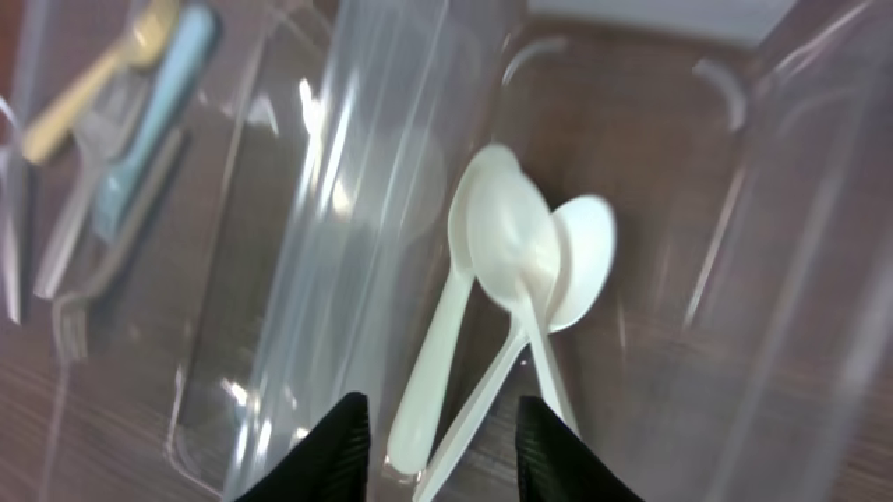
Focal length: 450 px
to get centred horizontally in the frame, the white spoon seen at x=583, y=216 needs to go left.
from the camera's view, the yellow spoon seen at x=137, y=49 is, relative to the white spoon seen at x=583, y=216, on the left.
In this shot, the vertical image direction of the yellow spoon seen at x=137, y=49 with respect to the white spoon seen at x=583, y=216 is up.
